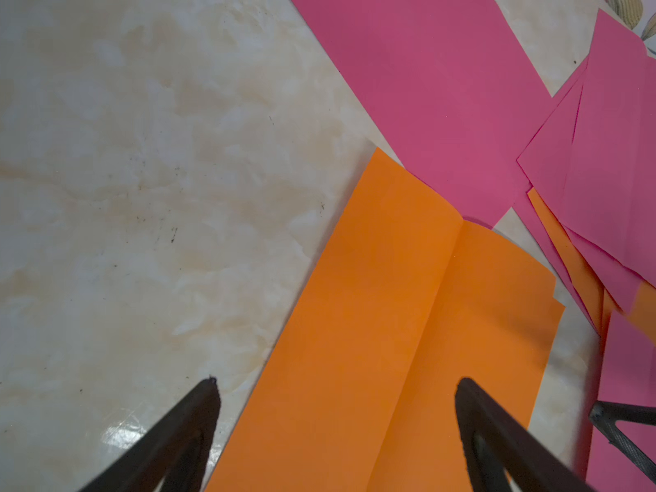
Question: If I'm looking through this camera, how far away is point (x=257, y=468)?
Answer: 17.6 centimeters

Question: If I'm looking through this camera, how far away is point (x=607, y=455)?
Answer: 27.1 centimeters

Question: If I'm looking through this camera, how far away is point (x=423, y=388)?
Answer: 21.0 centimeters

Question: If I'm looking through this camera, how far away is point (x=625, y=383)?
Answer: 29.0 centimeters

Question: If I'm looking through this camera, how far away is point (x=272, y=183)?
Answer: 19.6 centimeters

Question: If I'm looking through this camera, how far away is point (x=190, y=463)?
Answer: 8.4 centimeters

